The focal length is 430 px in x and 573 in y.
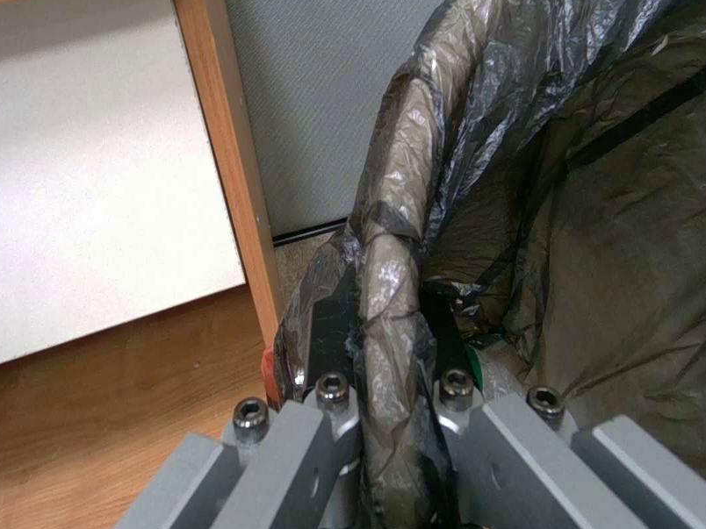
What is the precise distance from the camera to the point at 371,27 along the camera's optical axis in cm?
52.1

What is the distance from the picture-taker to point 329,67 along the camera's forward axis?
21.52 inches

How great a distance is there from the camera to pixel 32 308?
0.232m

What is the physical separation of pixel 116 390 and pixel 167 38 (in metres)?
0.402

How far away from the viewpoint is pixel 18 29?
14.3cm

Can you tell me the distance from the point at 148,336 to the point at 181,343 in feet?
0.143

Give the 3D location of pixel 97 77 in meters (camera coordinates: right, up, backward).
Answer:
(-0.099, 0.054, -0.163)

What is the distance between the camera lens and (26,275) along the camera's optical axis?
0.215 m

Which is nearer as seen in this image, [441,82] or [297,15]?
[441,82]

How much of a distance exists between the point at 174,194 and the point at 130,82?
51mm

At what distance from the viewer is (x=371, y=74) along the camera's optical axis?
0.561 m

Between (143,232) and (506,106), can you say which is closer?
(506,106)

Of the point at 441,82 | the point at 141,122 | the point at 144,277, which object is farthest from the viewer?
the point at 144,277

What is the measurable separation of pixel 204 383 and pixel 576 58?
0.429 metres

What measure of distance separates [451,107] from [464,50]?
0.015 m

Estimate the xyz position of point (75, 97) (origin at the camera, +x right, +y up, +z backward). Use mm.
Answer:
(-109, 49, -165)

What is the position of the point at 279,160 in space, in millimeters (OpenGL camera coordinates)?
(-104, 111, -606)

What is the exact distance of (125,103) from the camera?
0.568 feet

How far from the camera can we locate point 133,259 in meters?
0.230

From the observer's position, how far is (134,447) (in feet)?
1.436

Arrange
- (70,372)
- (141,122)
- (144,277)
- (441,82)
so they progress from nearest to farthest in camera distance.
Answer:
(441,82) → (141,122) → (144,277) → (70,372)

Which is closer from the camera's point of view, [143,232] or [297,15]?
[143,232]

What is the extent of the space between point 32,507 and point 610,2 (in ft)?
1.761
